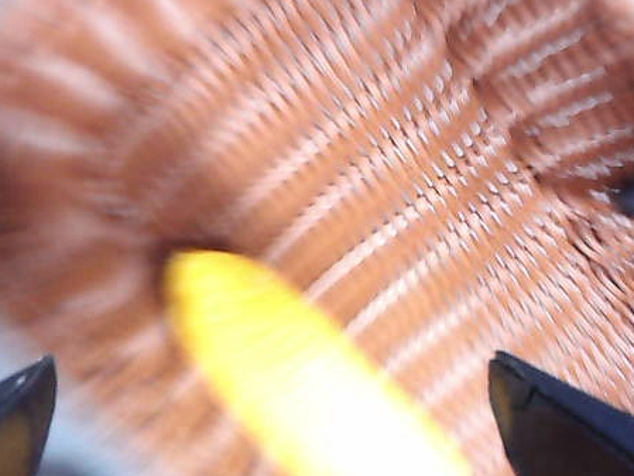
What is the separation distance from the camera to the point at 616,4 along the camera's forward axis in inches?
9.30

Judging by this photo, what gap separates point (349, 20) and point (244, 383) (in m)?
0.143

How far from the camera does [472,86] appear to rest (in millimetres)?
269

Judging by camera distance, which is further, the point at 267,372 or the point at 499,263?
the point at 499,263

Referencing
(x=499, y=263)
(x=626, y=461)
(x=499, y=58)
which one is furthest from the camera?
(x=499, y=263)

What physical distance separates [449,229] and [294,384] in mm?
94

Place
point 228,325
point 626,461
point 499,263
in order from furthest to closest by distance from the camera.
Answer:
point 499,263 → point 228,325 → point 626,461

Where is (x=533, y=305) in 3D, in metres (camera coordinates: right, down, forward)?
(0.094, 0.030, 0.287)

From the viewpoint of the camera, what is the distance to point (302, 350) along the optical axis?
239 millimetres

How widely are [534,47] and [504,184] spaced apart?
0.056 metres

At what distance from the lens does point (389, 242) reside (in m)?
0.267

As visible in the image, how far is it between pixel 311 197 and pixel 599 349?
0.149 metres

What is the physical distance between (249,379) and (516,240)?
0.131 m

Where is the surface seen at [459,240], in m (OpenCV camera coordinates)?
(0.060, 0.001, 0.276)

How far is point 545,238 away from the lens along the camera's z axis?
285 millimetres

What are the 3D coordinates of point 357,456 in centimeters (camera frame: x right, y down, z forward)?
(1.5, 8.2, 24.1)

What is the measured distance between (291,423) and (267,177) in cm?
9.3

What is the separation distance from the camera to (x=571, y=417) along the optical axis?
103 millimetres

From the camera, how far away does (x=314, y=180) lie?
10.00 inches

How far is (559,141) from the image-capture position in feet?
0.885

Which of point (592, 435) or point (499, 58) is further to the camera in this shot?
point (499, 58)

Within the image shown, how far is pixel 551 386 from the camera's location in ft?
0.380
